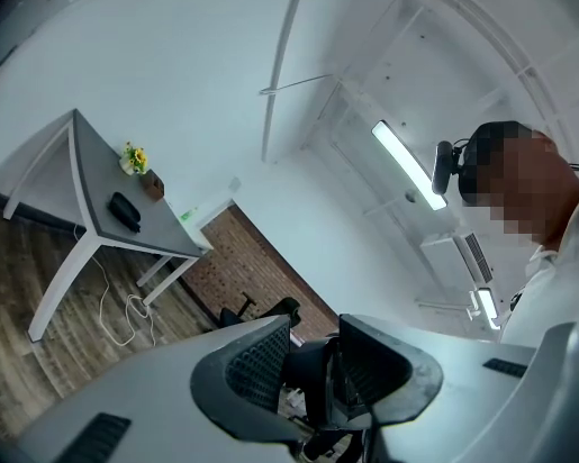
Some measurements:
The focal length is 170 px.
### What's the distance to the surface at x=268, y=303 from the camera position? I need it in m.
2.41

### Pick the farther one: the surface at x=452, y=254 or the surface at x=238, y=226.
surface at x=238, y=226

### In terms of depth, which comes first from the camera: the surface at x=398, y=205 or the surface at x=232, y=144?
surface at x=232, y=144

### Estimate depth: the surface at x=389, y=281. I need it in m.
2.65

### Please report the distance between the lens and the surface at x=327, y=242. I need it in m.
2.57

